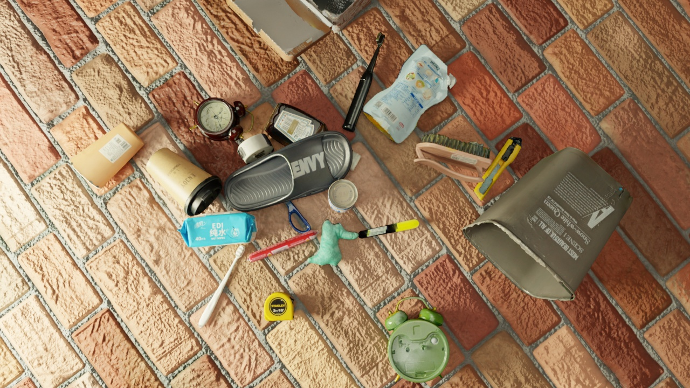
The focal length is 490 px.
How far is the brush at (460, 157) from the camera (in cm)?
97.6
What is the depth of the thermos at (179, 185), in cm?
95.8
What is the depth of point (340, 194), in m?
0.906
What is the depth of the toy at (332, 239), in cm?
97.8
